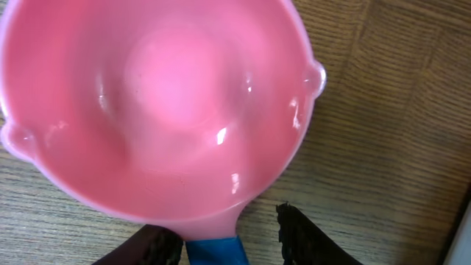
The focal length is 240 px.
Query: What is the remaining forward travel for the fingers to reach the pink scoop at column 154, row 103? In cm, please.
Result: 1.1 cm.
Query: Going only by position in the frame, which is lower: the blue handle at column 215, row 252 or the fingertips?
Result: The blue handle at column 215, row 252.
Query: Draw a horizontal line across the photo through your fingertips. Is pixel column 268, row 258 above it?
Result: No.
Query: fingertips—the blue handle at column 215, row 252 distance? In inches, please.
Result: 0.7 in.
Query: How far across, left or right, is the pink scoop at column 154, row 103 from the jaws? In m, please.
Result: 0.028 m left.
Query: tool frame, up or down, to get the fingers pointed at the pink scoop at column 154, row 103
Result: Up.
